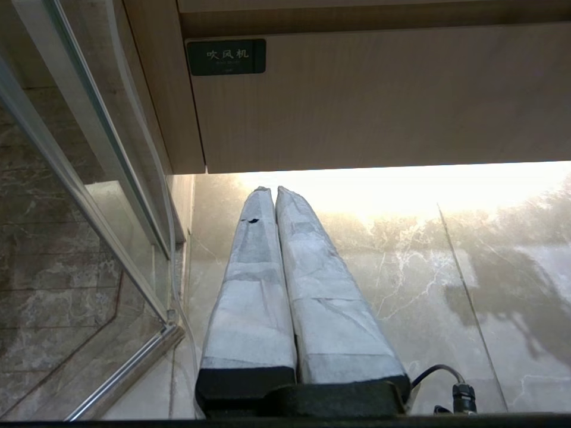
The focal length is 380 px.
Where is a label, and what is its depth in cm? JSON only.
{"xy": [225, 57], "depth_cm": 45.8}
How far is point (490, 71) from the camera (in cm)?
48.9
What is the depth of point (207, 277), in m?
0.731
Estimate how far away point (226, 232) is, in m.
0.777
